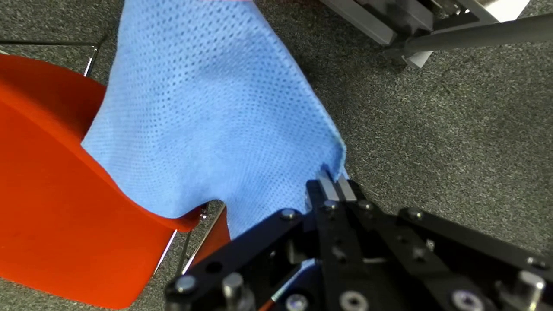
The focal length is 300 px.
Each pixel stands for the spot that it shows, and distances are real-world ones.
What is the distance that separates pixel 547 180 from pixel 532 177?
67 millimetres

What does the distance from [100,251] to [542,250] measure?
5.366 ft

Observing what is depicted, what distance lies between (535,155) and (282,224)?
1.415 metres

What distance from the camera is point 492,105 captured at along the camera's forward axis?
3.461 ft

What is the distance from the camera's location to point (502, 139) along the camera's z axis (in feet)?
3.592

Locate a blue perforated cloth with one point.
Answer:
[211, 108]

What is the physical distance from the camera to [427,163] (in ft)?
3.606

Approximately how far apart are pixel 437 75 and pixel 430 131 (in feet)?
0.641

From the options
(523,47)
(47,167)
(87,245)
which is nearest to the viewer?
(47,167)

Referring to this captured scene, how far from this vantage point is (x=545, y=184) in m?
1.161

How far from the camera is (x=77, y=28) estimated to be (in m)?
0.891

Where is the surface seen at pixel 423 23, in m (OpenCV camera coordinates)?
(0.450, -0.392, 0.878)

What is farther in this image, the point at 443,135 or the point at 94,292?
the point at 443,135

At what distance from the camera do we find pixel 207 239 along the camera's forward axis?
2.096ft

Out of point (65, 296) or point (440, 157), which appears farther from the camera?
point (440, 157)

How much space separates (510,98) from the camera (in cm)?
105.3

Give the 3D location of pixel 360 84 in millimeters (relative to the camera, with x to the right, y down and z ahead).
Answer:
(300, -238, 1000)

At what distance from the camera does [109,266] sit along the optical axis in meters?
0.617
